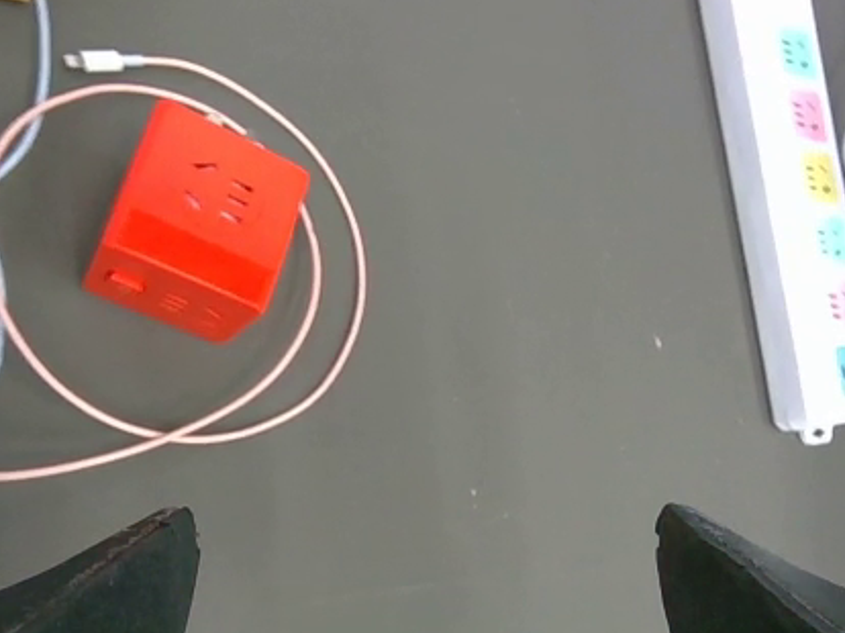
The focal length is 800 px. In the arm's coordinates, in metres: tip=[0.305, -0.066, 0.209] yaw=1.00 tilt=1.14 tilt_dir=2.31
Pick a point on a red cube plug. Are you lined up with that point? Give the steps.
Red cube plug: at (207, 209)
Spot straight below the gripper: (189, 558)
Offset right in the image ≈ -0.016 m (measured parallel to the ground, though from here the point appears right of the landing spot)
Offset up in the image ≈ 0.117 m
Image right, in the arm's axes = (cos(yaw), sin(yaw)) = (cos(1.00), sin(1.00)) = (0.540, 0.841)
Image up, in the arm's axes = (-sin(yaw), cos(yaw)) = (-0.841, 0.540)
Move = offset right × image right + offset up × image up = -0.016 × (0.540, 0.841) + 0.117 × (-0.841, 0.540) = (-0.107, 0.050) m
Target = tip + move = (0.305, -0.066) + (-0.107, 0.050) = (0.198, -0.016) m
Distance to move = √((-0.107)² + 0.050²) = 0.118 m
Lined up (within 0.02 m)? 0.118 ≥ 0.02, so no
